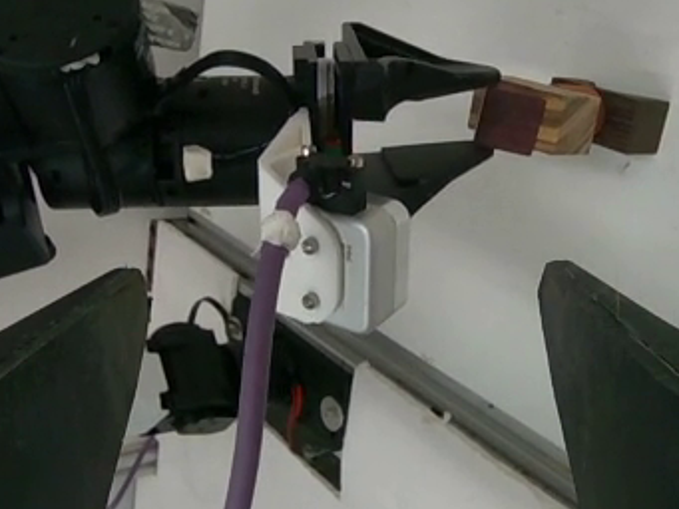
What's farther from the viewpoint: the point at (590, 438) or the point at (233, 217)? point at (233, 217)
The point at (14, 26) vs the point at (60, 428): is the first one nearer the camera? no
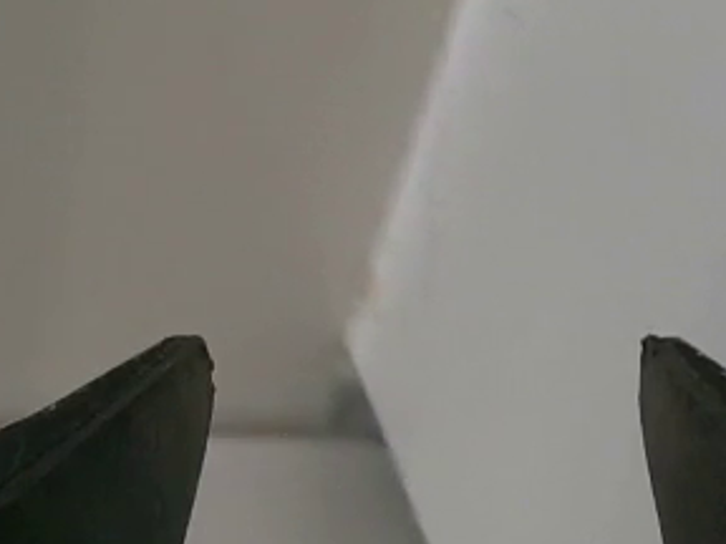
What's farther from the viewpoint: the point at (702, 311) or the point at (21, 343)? point at (21, 343)
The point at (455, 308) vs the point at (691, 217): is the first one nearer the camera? no
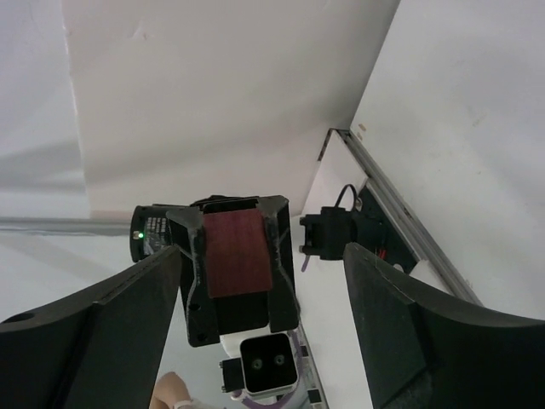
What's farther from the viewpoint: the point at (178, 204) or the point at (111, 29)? point at (178, 204)
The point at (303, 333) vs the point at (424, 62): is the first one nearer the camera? no
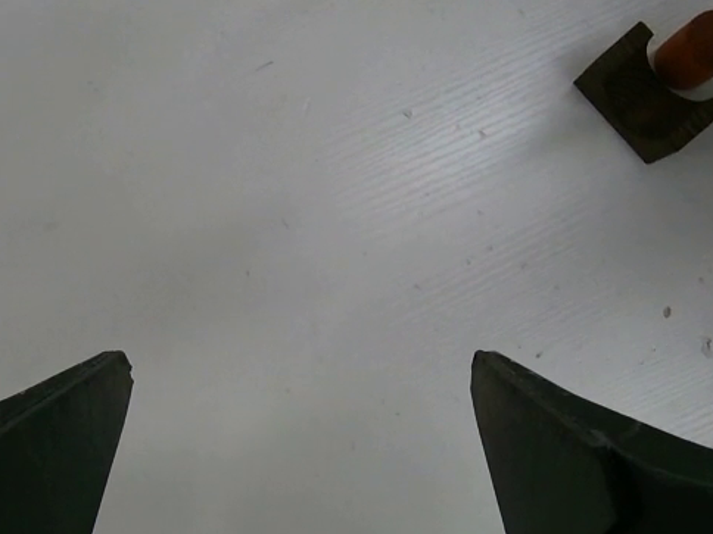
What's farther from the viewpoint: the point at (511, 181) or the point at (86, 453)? point at (511, 181)
